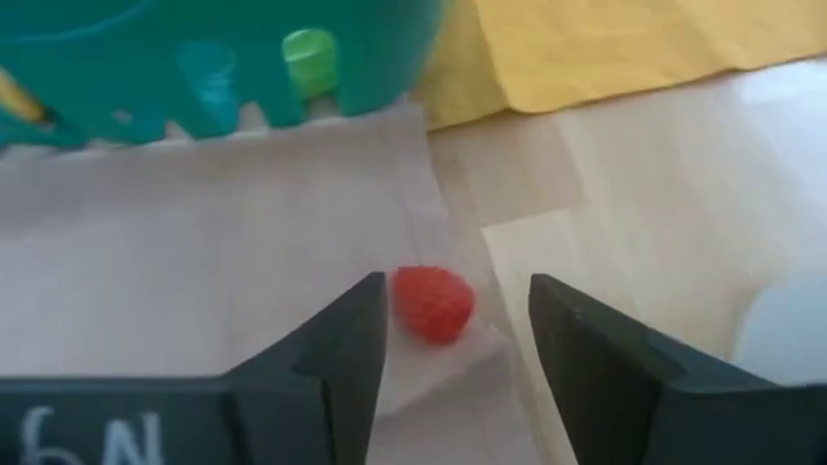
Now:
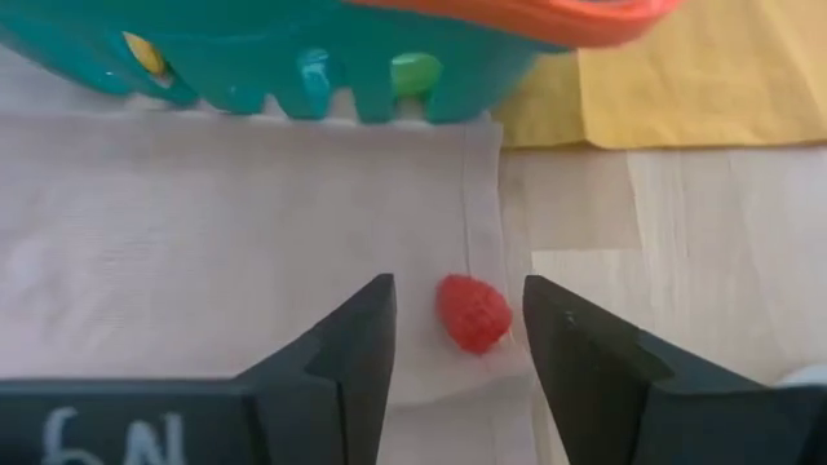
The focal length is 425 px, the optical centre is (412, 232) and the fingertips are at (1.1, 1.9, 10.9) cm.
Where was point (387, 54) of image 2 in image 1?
[277, 35]
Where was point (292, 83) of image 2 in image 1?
[185, 94]
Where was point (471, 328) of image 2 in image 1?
[433, 318]
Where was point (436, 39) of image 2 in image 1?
[325, 9]
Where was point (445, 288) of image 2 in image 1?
[397, 281]
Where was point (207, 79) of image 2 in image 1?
[80, 102]
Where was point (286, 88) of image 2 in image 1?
[181, 102]
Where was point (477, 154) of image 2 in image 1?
[403, 141]
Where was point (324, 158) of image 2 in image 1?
[239, 173]
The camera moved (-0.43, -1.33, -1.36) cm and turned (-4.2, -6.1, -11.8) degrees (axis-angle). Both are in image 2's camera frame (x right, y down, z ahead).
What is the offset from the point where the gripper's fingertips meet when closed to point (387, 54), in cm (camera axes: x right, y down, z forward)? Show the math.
Match in image 1: (277, 35)
Lens distortion: small
Without the rotation = (277, 35) rotated by (4.2, 6.1, 11.8) degrees = (367, -19)
Parallax in y = -19 - 54 = -73 px
Pixels from centre = -19 - 232 = -251 px
Depth = (focal length × move down - pixels from centre × move ahead) / parallax = (425 × (-1.33) - (-251) × (-1.36)) / (-73) = (-565.25 - 341.36) / (-73) = -906.61 / (-73) = 12.4 cm
Right of the camera = (x - centre x) × depth / focal length = (387 - 412) × 12.4 / 425 = -0.7 cm
Down from the camera = (y - centre y) × depth / focal length = (54 - 232) × 12.4 / 425 = -5.2 cm
Offset = (right, down, depth) - fingertips = (-0.7, -5.2, 12.4) - (1.1, 1.9, 10.9) = (-1.8, -7.1, 1.5) cm
Between the fingers? no
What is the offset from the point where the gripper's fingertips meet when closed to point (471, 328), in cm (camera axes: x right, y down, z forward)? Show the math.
Match in image 1: (433, 318)
Lens distortion: small
Without the rotation = (433, 318) rotated by (4.2, 6.1, 11.8) degrees = (463, 294)
Parallax in y = 294 - 328 = -34 px
Pixels from centre = 294 - 232 = 62 px
Depth = (focal length × move down - pixels from centre × move ahead) / parallax = (425 × (-1.33) - 62 × (-1.36)) / (-34) = (-565.25 - (-84.32)) / (-34) = -480.93 / (-34) = 14.1 cm
Right of the camera = (x - centre x) × depth / focal length = (471 - 412) × 14.1 / 425 = 2.0 cm
Down from the camera = (y - centre y) × depth / focal length = (328 - 232) × 14.1 / 425 = 3.2 cm
Offset = (right, down, depth) - fingertips = (2.0, 3.2, 14.1) - (1.1, 1.9, 10.9) = (0.9, 1.3, 3.2) cm
Between the fingers? no
